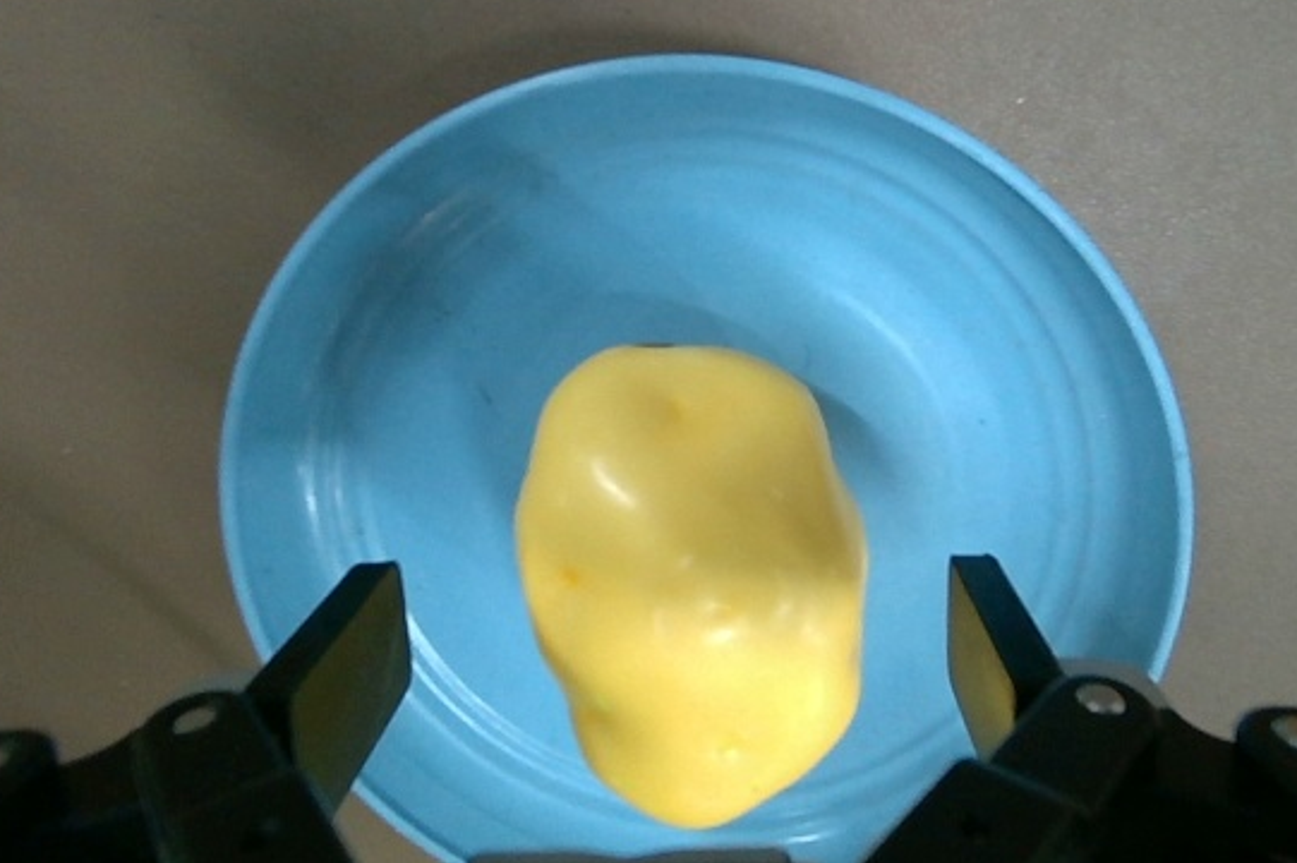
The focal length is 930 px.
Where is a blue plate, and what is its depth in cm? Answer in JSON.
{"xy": [775, 212], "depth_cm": 17.7}
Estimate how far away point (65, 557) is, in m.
0.212
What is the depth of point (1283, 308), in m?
0.186
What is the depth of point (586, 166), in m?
0.174
